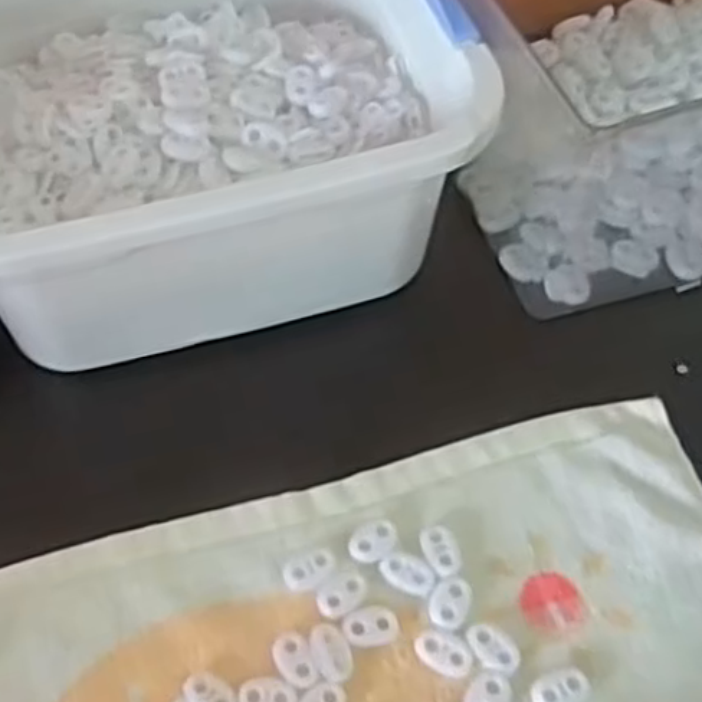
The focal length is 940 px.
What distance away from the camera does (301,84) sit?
44.5 centimetres

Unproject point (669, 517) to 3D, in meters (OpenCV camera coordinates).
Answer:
(0.129, 0.068, 0.416)

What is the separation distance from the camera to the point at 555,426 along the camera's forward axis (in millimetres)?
447

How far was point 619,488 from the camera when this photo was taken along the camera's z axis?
0.425m

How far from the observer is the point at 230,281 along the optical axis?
43.8 cm

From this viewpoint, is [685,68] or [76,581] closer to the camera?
[76,581]

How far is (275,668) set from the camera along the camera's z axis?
375 millimetres

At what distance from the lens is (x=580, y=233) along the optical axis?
1.639 feet

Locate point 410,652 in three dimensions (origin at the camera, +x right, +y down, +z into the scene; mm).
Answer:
(22, 118, 382)

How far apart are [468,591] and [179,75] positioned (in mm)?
260

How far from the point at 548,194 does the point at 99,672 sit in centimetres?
32.3

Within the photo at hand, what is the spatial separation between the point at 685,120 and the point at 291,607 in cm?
33.6

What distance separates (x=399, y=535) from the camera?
40.7 centimetres

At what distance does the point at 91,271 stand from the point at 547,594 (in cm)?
23.0

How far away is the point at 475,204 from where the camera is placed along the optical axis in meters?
0.507

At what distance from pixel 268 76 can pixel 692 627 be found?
298 millimetres

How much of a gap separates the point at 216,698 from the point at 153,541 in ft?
0.235

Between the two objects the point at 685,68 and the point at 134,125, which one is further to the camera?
the point at 685,68

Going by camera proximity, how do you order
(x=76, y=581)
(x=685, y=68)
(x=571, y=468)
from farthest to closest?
(x=685, y=68) → (x=571, y=468) → (x=76, y=581)

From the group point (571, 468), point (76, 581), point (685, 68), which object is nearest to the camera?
point (76, 581)

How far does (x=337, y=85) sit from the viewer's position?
44.7 centimetres

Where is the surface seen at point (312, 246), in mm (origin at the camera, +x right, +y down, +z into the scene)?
(-18, -48, 428)
